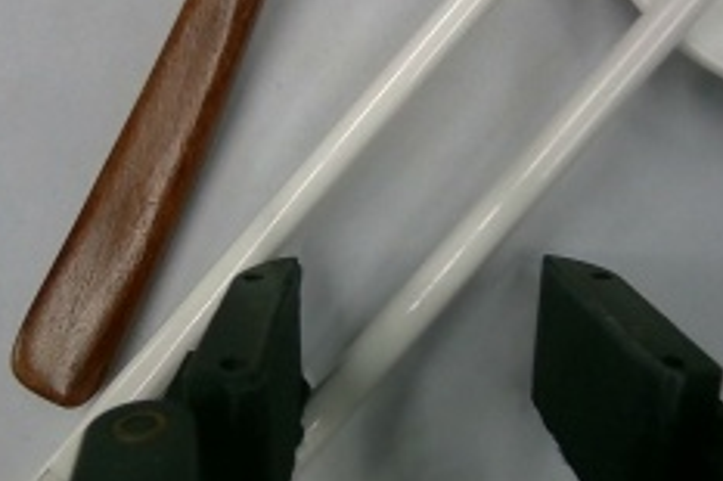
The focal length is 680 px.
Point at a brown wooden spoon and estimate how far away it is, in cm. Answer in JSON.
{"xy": [97, 277], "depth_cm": 11.1}
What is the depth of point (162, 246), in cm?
11.2
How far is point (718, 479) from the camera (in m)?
0.065
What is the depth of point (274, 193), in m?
0.112
